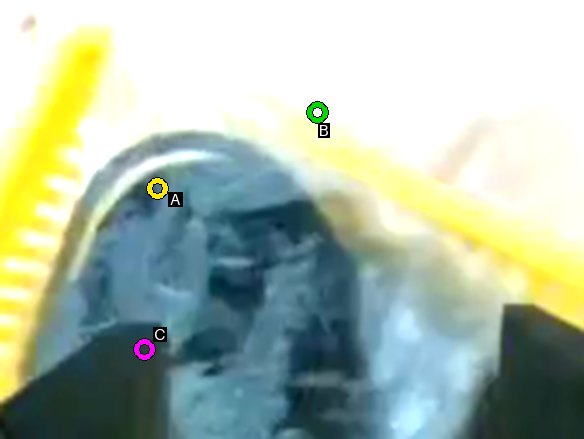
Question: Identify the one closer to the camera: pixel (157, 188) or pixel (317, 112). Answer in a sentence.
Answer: Pixel (157, 188) is closest.

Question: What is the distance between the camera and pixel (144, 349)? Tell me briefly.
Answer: Depth: 9.2 centimetres.

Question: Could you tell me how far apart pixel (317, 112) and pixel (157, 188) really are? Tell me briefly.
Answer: Close to 5.9 centimetres.

